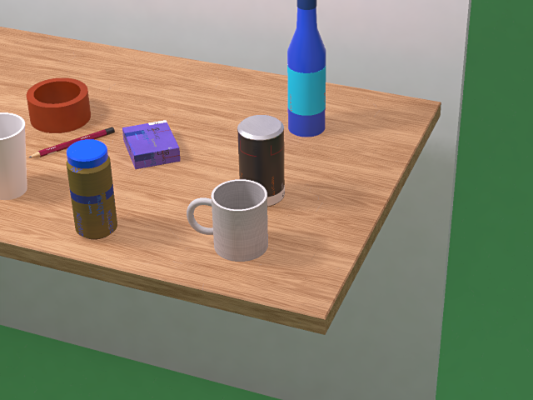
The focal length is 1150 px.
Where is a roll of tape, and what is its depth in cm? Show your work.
Location: (58, 105)
Edge pixels: (28, 109), (88, 101)
Size in the image = √((88 - 28)² + (109 - 101)²) = 61 px
True size ≈ 9.6 cm
Depth = focal length × true size / size in the image = 1150 × 9.6 / 61 = 181.0 cm
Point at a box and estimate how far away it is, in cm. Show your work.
Location: (151, 144)
Edge pixels: (126, 149), (175, 140)
Size in the image = √((175 - 126)² + (149 - 140)²) = 50 px
True size ≈ 7.6 cm
Depth = focal length × true size / size in the image = 1150 × 7.6 / 50 = 174.8 cm
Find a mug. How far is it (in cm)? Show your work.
Location: (236, 225)
Edge pixels: (188, 221), (267, 219)
Size in the image = √((267 - 188)² + (221 - 219)²) = 79 px
True size ≈ 11.2 cm
Depth = focal length × true size / size in the image = 1150 × 11.2 / 79 = 163.0 cm
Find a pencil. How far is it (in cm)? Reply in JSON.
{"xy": [67, 143], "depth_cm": 180.8}
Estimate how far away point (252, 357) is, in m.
2.571
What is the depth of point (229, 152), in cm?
179.6
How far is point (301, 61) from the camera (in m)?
1.753
